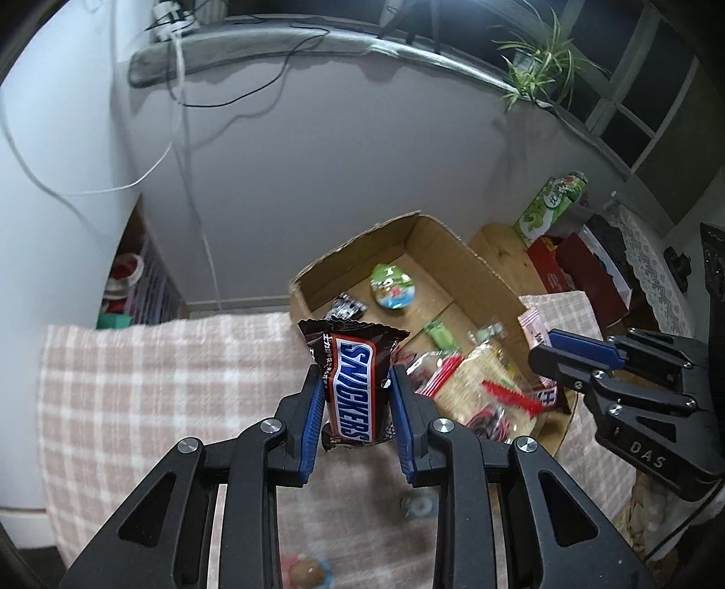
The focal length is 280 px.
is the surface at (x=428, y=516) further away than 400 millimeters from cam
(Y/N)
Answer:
N
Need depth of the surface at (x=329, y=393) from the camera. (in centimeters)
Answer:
10.9 centimeters
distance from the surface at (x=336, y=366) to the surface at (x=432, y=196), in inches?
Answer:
26.7 inches
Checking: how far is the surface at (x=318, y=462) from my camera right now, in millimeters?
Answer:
193 millimeters
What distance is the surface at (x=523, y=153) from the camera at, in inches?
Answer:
22.5 inches
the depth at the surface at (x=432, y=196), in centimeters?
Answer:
68.0 centimeters
